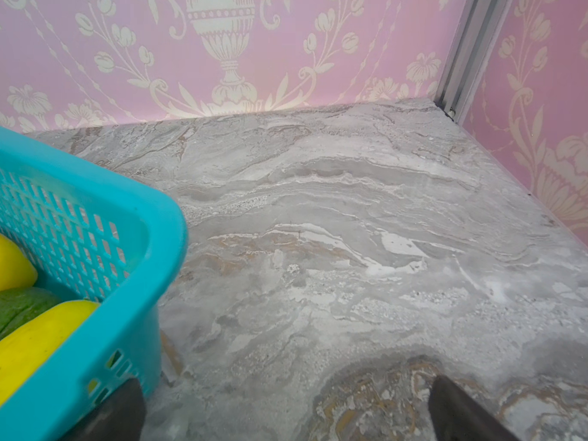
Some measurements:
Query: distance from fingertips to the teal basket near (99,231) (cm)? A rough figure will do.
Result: 11 cm.
